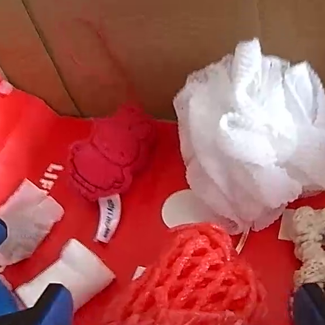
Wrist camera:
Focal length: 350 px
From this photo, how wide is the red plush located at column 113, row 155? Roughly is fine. Just about 4 centimetres.
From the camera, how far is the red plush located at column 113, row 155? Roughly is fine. Around 21 centimetres.
